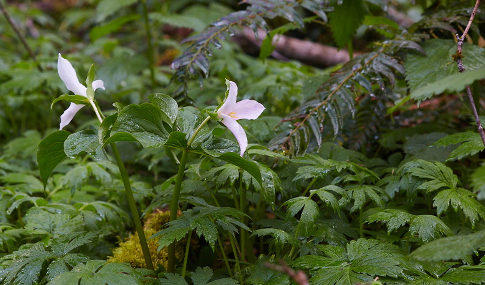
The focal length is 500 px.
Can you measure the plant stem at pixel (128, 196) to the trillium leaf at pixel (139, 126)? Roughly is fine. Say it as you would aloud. ten centimetres
